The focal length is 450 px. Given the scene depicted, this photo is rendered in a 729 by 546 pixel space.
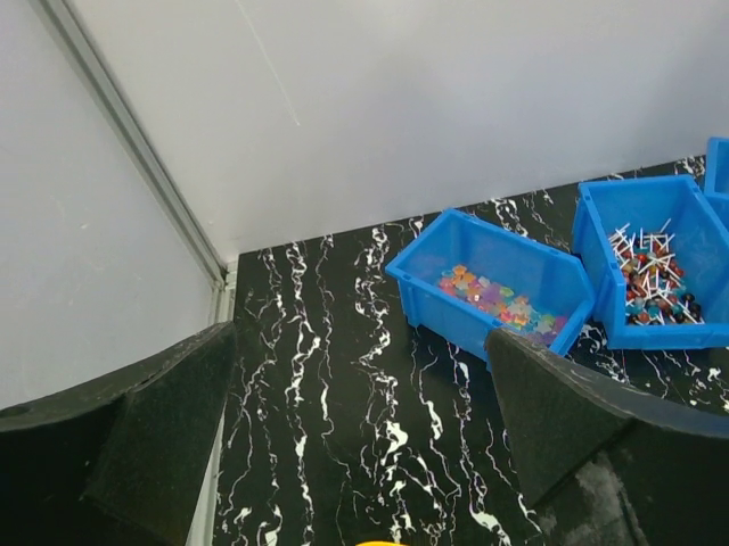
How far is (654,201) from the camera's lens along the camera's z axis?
0.66 m

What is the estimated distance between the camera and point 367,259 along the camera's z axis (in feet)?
2.59

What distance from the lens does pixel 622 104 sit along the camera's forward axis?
2.387 ft

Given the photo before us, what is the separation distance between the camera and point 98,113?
22.78 inches

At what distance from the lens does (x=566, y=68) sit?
67.0cm

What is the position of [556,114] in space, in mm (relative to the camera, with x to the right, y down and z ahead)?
(313, -268, 725)

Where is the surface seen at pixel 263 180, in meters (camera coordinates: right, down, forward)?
(-0.171, -0.162, 0.742)

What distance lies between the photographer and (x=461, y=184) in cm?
80.5

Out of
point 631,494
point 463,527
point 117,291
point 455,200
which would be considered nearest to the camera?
point 631,494

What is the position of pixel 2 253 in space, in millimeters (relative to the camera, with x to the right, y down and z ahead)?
(-325, -22, 393)

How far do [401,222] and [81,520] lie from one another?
78.5 centimetres

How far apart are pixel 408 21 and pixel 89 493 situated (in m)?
0.65

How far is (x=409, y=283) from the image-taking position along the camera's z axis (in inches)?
23.33

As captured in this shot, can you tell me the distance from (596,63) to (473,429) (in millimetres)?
572

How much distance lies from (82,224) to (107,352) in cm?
15.0

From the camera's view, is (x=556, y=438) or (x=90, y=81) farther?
(x=90, y=81)

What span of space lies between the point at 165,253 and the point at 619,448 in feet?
2.33

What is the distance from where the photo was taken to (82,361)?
0.47m

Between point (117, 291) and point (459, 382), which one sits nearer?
point (117, 291)

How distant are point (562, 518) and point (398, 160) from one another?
699 mm

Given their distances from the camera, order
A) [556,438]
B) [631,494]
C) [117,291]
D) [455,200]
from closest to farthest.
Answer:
[631,494] < [556,438] < [117,291] < [455,200]

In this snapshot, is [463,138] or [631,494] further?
[463,138]

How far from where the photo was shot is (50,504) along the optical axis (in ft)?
0.23
